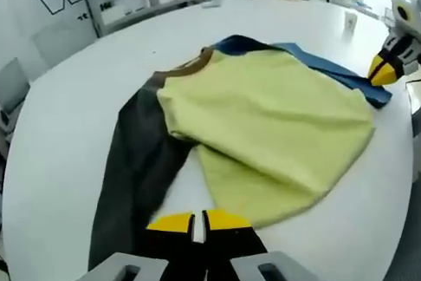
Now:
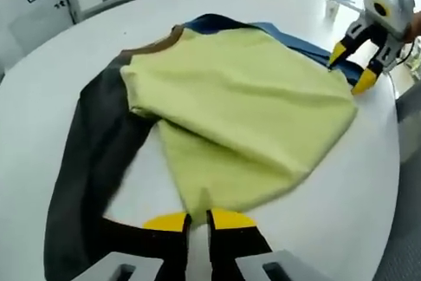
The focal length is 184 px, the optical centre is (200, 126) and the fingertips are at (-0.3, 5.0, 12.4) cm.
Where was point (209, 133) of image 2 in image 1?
[242, 157]
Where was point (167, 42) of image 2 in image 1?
[198, 65]
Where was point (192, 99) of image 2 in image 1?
[225, 124]
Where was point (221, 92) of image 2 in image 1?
[250, 116]
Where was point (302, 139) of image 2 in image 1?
[323, 161]
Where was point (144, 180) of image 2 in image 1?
[185, 201]
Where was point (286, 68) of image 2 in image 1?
[311, 92]
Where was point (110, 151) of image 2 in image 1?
[152, 172]
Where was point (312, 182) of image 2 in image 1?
[330, 200]
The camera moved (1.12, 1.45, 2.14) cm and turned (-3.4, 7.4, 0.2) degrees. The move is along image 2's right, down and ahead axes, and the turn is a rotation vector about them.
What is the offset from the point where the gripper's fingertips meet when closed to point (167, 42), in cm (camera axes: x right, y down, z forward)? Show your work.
Same point in image 1: (198, 65)
Lens distortion: too large to triangulate
Estimated depth ≈ 29.8 cm
Right of the camera ≈ -5.8 cm
Down from the camera ≈ -14.7 cm
From the fingertips = (right, down, depth) − fingertips = (-5.8, -14.7, 29.8) − (-0.3, 5.0, 12.4) = (-5.5, -19.7, 17.4) cm
Is that point where the fingertips would close? no
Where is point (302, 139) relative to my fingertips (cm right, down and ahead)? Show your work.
Same point in image 1: (323, 161)
Lens distortion: too large to triangulate
Estimated depth ≈ 15.7 cm
Right of the camera ≈ 9.8 cm
Down from the camera ≈ 1.2 cm
From the fingertips = (right, down, depth) − fingertips = (9.8, 1.2, 15.7) − (-0.3, 5.0, 12.4) = (10.1, -3.8, 3.3) cm
Is that point where the fingertips would close? no
